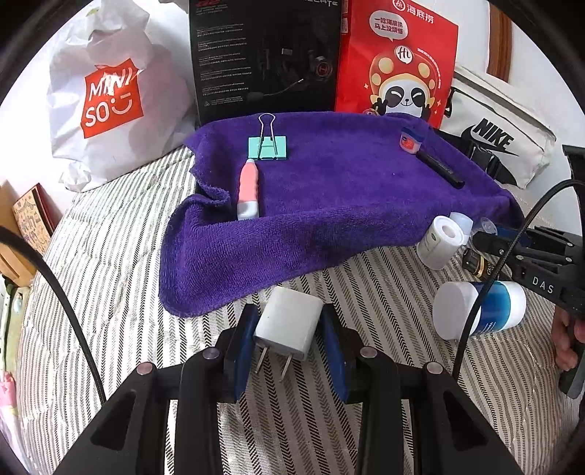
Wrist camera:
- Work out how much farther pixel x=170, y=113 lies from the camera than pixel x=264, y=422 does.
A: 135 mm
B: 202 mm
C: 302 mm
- A
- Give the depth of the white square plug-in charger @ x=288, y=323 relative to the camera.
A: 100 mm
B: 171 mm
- A
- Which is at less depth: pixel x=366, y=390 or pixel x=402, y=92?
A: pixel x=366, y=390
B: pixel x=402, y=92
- A
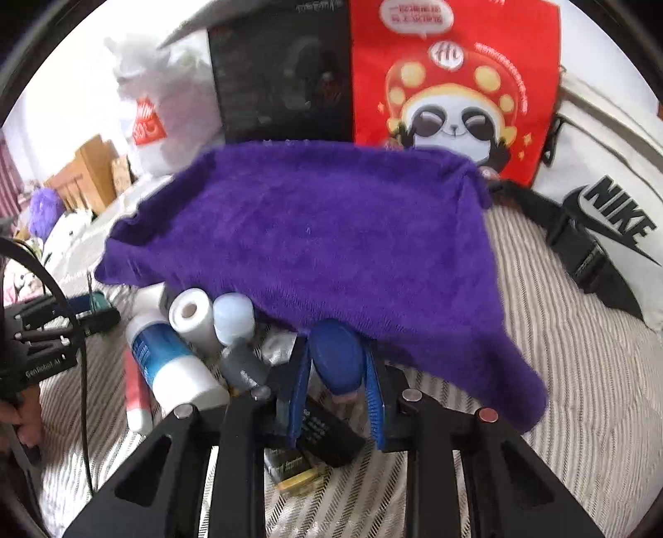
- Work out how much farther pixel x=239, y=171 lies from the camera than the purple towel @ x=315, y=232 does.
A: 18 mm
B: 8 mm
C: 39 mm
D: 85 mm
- D
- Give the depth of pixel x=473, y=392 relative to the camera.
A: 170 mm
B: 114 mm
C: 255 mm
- B
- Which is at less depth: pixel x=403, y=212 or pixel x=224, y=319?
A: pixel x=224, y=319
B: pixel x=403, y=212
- A
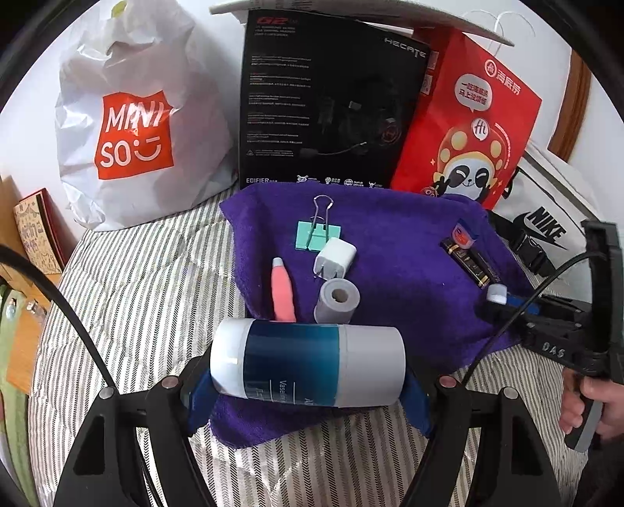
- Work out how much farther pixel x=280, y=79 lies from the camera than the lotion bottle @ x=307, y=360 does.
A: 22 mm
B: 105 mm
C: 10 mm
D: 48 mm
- B
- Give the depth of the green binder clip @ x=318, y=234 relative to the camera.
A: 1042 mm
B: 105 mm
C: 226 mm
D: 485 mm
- C
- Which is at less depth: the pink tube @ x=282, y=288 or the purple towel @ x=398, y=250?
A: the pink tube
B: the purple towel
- A
